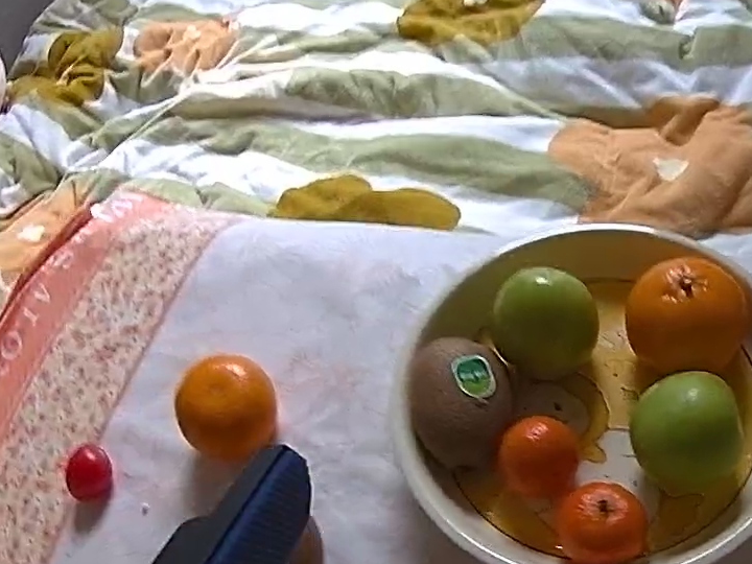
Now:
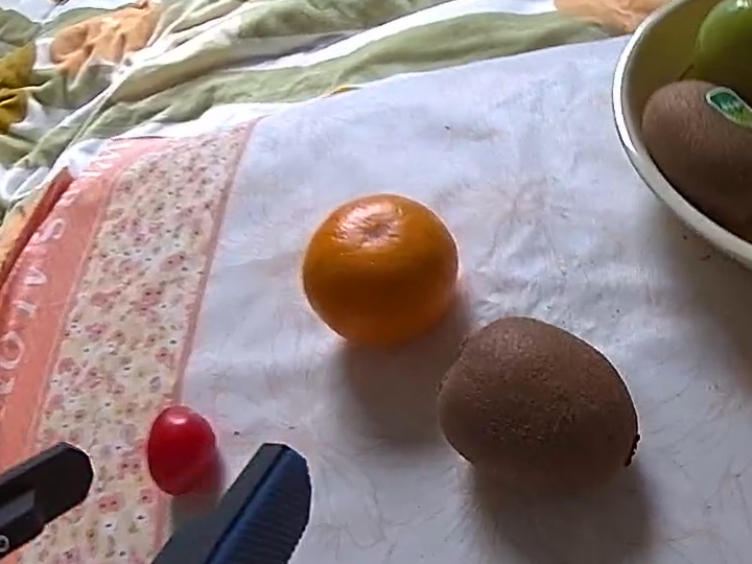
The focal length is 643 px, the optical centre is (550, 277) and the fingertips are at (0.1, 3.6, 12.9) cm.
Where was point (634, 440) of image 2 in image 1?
out of view
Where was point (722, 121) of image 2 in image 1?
[455, 389]
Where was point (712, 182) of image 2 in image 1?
[434, 433]
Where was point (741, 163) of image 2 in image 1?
[457, 427]
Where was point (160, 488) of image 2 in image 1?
[70, 491]
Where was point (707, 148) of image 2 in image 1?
[438, 406]
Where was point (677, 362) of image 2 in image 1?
[380, 544]
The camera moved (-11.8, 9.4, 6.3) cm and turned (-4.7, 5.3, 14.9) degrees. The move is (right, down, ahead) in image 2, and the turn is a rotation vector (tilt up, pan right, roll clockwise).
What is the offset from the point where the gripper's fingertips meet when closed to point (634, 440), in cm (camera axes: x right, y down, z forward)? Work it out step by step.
Match in image 1: out of view, so can't triangulate
Depth by eye ≈ 18.8 cm
Right of the camera = (x - centre x) · depth / focal length = (634 - 550) · 18.8 / 643 = 2.5 cm
Down from the camera = (y - centre y) · depth / focal length = (440 - 277) · 18.8 / 643 = 4.8 cm
From the fingertips = (right, down, depth) - fingertips = (2.5, 4.8, 18.8) - (0.1, 3.6, 12.9) = (2.4, 1.2, 5.9) cm
Between the fingers? no
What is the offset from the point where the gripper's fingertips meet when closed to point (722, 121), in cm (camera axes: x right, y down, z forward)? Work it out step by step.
Match in image 1: (455, 389)
Lens distortion: small
Without the rotation = (455, 389) rotated by (4.7, -5.3, -14.9) degrees = (421, 366)
Disparity in x = 421 - 722 = -301 px
Pixels from centre = 421 - 550 = -129 px
Depth = (focal length · move right - pixels from centre · move ahead) / disparity = (643 · (-11.8) - (-129) · 6.3) / (-301) = (-7587.4 - (-812.7)) / (-301) = -6774.7 / (-301) = 22.5 cm
Right of the camera ≈ 6.3 cm
Down from the camera ≈ -5.7 cm
From the fingertips = (right, down, depth) - fingertips = (6.3, -5.7, 22.5) - (0.1, 3.6, 12.9) = (6.2, -9.3, 9.6) cm
Between the fingers? no
